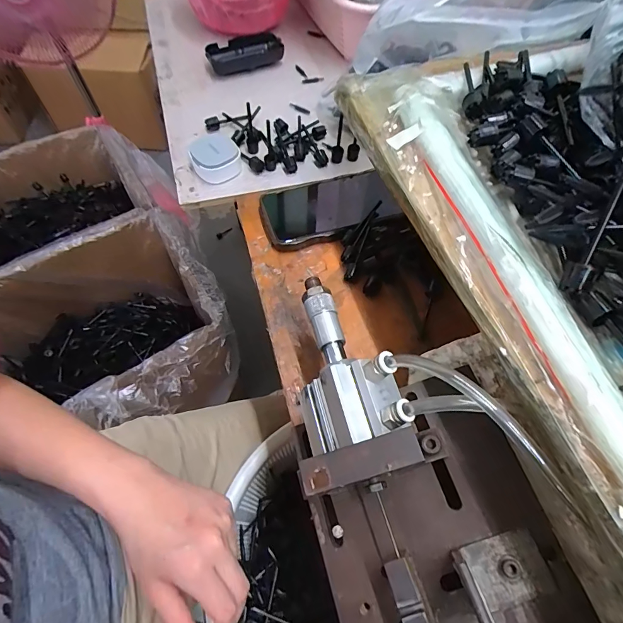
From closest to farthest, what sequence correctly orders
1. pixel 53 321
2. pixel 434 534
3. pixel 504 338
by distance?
pixel 504 338, pixel 434 534, pixel 53 321

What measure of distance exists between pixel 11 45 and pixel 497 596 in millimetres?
1119

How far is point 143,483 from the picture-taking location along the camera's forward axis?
0.292 meters

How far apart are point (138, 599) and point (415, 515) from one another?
0.971 ft

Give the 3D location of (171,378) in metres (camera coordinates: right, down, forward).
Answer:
(-0.226, 0.107, 0.616)

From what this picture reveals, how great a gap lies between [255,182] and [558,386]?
0.382 metres

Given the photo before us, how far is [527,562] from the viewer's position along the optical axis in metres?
0.230

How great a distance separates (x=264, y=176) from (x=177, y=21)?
0.341 m

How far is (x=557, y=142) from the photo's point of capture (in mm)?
260

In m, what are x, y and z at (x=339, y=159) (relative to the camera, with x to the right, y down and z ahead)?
(0.035, -0.190, 0.480)

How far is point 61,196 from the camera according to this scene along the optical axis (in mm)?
918

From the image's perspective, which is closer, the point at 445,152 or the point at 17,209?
the point at 445,152

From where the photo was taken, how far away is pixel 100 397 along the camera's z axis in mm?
592

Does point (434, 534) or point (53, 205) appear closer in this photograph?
point (434, 534)

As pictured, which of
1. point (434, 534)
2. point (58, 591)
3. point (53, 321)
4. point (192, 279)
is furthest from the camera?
point (53, 321)

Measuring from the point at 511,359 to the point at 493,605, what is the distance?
15.1 centimetres

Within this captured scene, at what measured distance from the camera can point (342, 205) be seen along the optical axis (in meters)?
0.572

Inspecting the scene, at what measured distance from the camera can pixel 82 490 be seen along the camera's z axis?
0.292 metres

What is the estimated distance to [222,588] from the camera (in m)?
0.273

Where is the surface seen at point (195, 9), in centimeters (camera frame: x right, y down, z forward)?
(-17.2, -44.7, 56.5)

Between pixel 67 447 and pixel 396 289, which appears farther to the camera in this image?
pixel 396 289

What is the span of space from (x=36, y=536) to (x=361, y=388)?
11.18 inches

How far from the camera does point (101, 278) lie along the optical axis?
2.623ft
